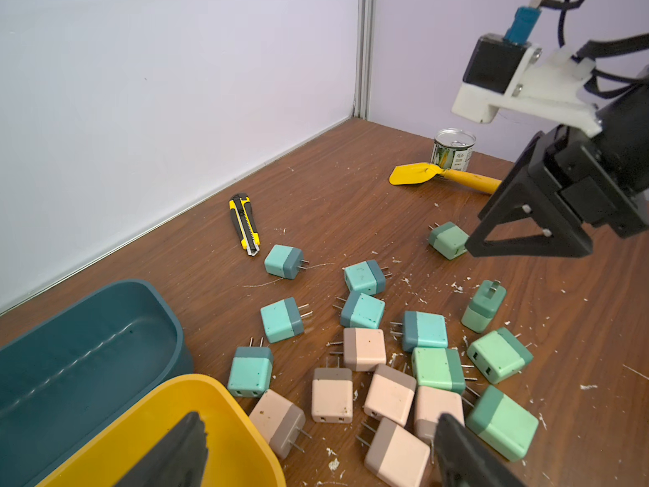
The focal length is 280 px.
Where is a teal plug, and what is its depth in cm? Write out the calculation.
Position in the image: (487, 300)
Edges: (470, 328), (498, 281)
Size in pixels = √((498 - 470)² + (328 - 281)²) = 55 px
Physical size ≈ 6.1 cm
Distance from the camera = focal length × physical size / size in pixels = 280 × 6.1 / 55 = 31.1 cm
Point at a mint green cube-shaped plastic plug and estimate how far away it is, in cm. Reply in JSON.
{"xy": [504, 425], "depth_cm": 25.0}
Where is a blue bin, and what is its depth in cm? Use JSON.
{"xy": [11, 416], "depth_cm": 30.9}
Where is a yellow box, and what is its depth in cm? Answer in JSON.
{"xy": [241, 463], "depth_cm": 26.1}
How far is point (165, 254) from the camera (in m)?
0.468
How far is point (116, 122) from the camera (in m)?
0.438
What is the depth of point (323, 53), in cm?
66.4
